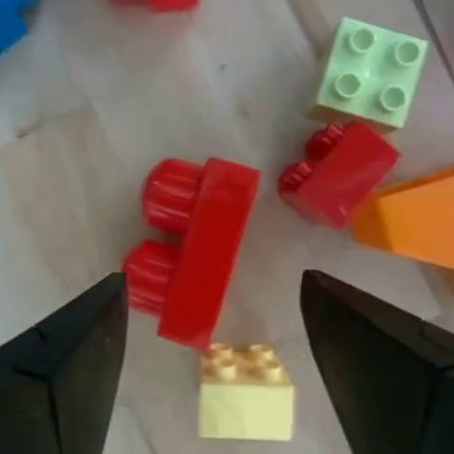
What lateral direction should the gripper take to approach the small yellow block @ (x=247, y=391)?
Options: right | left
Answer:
right
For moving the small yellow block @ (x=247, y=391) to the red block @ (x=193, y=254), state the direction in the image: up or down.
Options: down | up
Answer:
up
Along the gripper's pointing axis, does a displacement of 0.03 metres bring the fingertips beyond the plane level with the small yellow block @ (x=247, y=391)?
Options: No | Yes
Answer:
Yes
